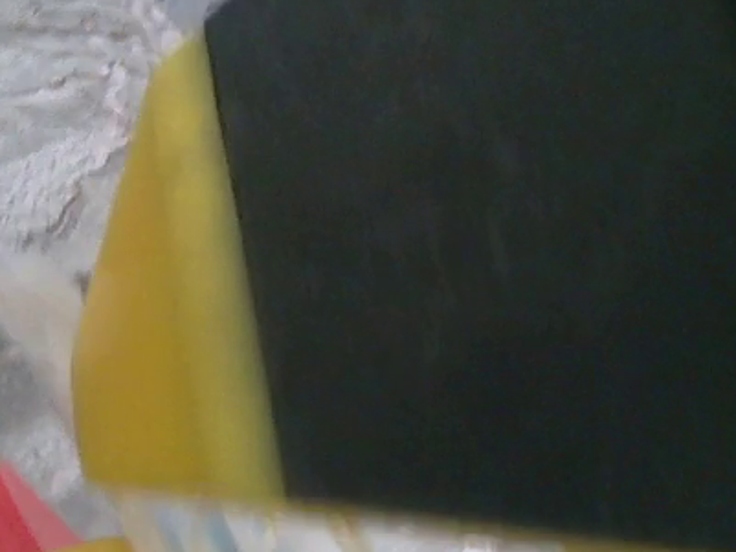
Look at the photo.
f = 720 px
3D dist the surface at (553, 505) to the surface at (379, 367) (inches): 0.4
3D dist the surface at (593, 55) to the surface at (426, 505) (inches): 1.0
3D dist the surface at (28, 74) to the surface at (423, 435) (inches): 15.2
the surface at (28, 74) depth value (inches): 14.3
